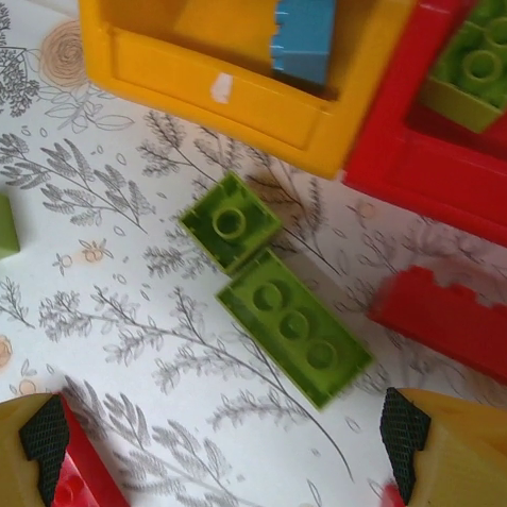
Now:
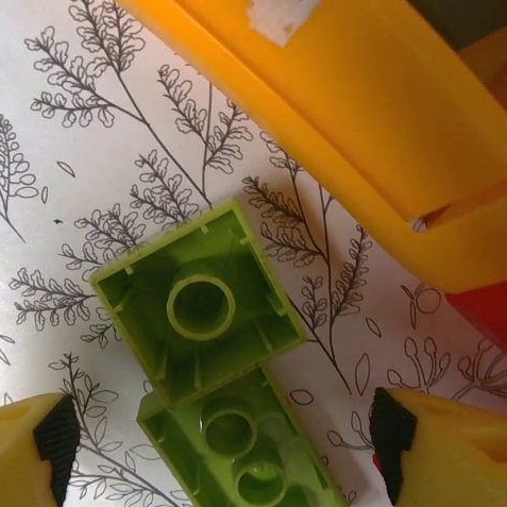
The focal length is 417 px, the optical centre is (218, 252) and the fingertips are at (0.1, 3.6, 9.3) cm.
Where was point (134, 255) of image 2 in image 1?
[194, 205]
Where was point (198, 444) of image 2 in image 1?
[251, 307]
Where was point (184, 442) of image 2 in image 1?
[244, 308]
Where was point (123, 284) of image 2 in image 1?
[192, 219]
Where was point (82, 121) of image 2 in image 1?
[165, 173]
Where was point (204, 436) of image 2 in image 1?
[252, 300]
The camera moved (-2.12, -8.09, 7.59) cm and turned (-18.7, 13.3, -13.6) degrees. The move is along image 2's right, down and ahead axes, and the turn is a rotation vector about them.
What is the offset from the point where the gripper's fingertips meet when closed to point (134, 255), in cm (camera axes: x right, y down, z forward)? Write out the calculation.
Same point in image 1: (194, 205)
Lens distortion: small
With the camera's turn undone = (194, 205) rotated by (18.7, -13.3, 13.6) degrees = (118, 34)
Shift in y = 34 - 255 = -221 px
Pixels from centre = 34 - 252 = -218 px
Depth = (focal length × move down - pixels from centre × move ahead) / shift = (417 × (-8.09) - (-218) × 7.59) / (-221) = (-3373.53 - (-1654.62)) / (-221) = -1718.91 / (-221) = 7.8 cm
Right of the camera = (x - centre x) × depth / focal length = (134 - 218) × 7.8 / 417 = -1.6 cm
Down from the camera = (y - centre y) × depth / focal length = (255 - 252) × 7.8 / 417 = 0.1 cm
From the fingertips = (right, down, depth) - fingertips = (-1.6, 0.1, 7.8) - (0.1, 3.6, 9.3) = (-1.7, -3.5, -1.5) cm
Is that point where the fingertips would close? no
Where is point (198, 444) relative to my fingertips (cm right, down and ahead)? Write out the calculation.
Same point in image 1: (251, 307)
Lens distortion: small
With the camera's turn undone = (251, 307) rotated by (18.7, -13.3, 13.6) degrees = (156, 165)
Shift in y = 165 - 444 = -279 px
Pixels from centre = 165 - 252 = -87 px
Depth = (focal length × move down - pixels from centre × move ahead) / shift = (417 × (-8.09) - (-87) × 7.59) / (-279) = (-3373.53 - (-660.33)) / (-279) = -2713.2 / (-279) = 9.7 cm
Right of the camera = (x - centre x) × depth / focal length = (198 - 218) × 9.7 / 417 = -0.5 cm
Down from the camera = (y - centre y) × depth / focal length = (444 - 252) × 9.7 / 417 = 4.5 cm
From the fingertips = (right, down, depth) - fingertips = (-0.5, 4.5, 9.7) - (0.1, 3.6, 9.3) = (-0.6, 0.9, 0.4) cm
Is that point where the fingertips would close? maybe
